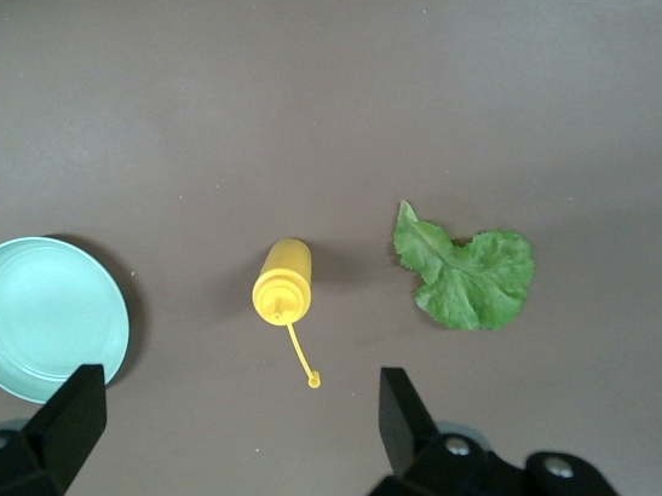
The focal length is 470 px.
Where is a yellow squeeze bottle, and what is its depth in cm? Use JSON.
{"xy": [282, 281], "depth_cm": 37.0}
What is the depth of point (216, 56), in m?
0.49
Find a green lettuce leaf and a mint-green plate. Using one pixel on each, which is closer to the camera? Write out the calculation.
Green lettuce leaf: pixel (468, 278), depth ≈ 49.4 cm
Mint-green plate: pixel (42, 317), depth ≈ 54.6 cm
Depths: 49.4 < 54.6
Closer: green lettuce leaf
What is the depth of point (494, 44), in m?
0.47
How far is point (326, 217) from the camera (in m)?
0.51
